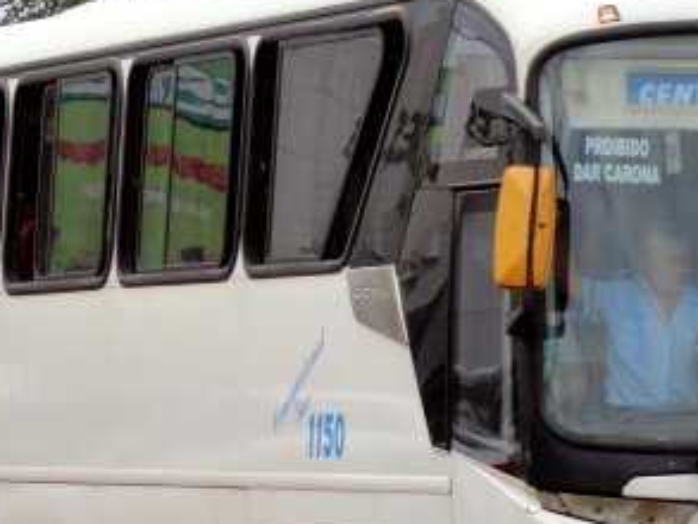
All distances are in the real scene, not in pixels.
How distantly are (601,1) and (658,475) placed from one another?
1636 millimetres

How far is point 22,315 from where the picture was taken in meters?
16.0

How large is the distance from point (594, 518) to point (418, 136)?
185 cm

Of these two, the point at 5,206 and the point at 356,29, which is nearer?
the point at 356,29

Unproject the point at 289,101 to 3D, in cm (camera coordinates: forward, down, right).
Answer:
(1364, -62, -23)

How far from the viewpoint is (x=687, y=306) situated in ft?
37.6

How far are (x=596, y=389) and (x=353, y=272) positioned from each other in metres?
1.69

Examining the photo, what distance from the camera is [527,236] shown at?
11.0 m

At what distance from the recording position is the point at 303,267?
1327cm

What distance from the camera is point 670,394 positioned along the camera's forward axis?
11.3m

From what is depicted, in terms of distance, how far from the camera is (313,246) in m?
13.2

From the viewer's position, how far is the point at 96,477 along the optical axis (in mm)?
15154

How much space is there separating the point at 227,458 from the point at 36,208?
2530 millimetres

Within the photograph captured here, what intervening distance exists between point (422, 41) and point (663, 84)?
1261 mm

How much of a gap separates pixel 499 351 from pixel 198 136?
3.02 metres

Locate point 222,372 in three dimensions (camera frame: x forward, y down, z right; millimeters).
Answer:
(13935, 434, -494)

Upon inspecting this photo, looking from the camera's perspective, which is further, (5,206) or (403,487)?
(5,206)

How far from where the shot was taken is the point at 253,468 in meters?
13.6

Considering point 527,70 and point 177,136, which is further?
point 177,136

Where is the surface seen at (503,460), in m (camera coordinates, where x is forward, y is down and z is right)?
(11.57, 0.65, 0.51)

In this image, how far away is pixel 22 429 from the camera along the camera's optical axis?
1604 centimetres
